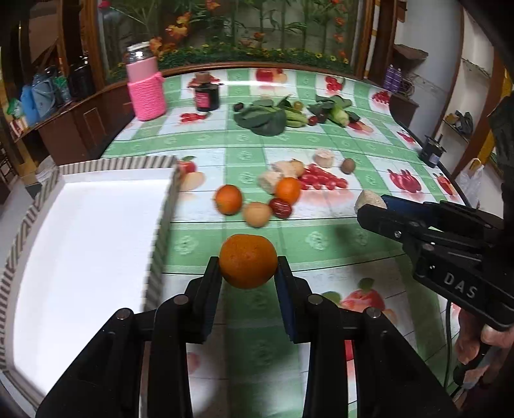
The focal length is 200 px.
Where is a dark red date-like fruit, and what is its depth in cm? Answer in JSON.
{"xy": [280, 207], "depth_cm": 20.4}
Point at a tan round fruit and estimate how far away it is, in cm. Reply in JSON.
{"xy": [257, 213], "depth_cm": 19.2}
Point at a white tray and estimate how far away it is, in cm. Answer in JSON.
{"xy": [80, 231], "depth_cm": 17.9}
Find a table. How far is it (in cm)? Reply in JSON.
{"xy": [322, 244], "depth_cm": 19.4}
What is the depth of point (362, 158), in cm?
30.1
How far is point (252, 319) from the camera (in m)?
0.145
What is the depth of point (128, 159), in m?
0.219
